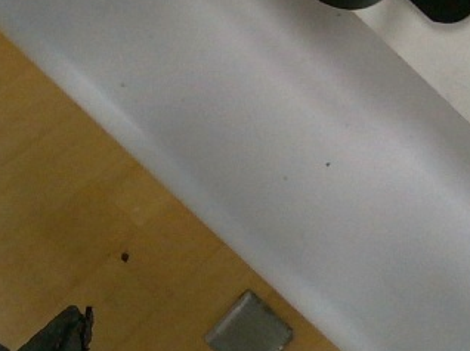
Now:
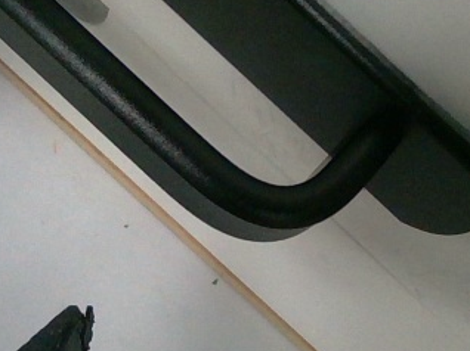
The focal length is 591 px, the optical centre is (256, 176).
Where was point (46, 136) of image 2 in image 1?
out of view
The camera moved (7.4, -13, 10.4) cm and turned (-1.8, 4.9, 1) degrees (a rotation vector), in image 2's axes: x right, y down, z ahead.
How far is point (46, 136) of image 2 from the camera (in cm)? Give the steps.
Same point in image 1: out of view, so can't triangulate
Estimated depth ≈ 25.5 cm
